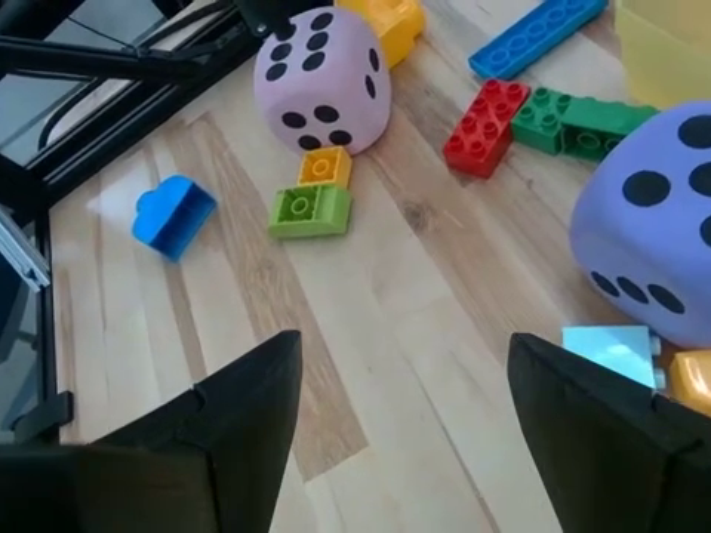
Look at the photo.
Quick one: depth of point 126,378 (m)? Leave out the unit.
0.375

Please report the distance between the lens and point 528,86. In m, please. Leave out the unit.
0.313

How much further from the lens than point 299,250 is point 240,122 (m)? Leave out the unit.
0.100

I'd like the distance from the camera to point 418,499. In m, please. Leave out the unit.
0.251

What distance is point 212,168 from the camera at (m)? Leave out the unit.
0.445

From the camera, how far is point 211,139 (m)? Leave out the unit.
0.464

